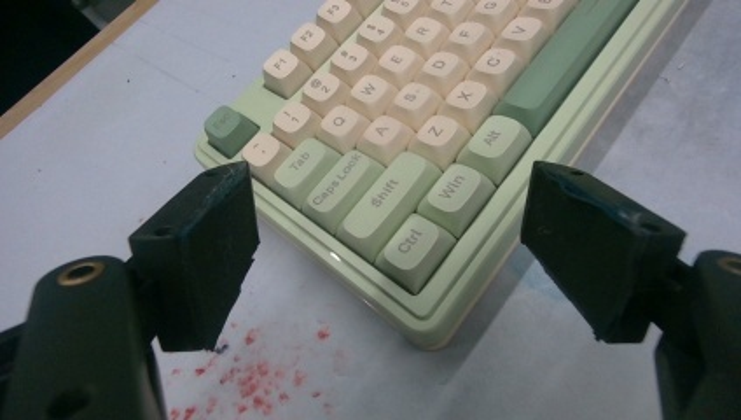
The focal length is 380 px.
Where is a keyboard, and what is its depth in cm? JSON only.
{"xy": [392, 126], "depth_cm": 14.5}
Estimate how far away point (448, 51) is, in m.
0.159
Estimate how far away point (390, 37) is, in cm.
16.8
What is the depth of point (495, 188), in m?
0.130
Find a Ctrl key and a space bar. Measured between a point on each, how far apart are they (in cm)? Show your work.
Ctrl key: at (415, 251), depth ≈ 11.9 cm
Space bar: at (532, 100), depth ≈ 13.4 cm
Difference across the image ≈ 6.7 cm
Depth difference = 13.4 − 11.9 = 1.5 cm
Straight-line distance = √(difference across the image² + depth difference²) = √(6.7² + 1.5²) = 6.9 cm
